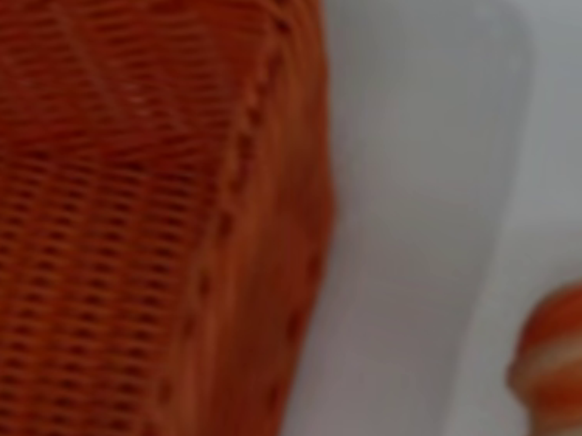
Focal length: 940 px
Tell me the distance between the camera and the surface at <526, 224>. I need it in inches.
11.1 inches
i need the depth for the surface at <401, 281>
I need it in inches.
11.6 inches
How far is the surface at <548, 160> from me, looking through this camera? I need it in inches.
11.3 inches
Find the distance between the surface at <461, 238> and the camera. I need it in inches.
11.4 inches
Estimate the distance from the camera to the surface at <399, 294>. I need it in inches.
11.6 inches
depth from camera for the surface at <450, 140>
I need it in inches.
11.9 inches
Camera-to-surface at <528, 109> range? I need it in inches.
11.6 inches
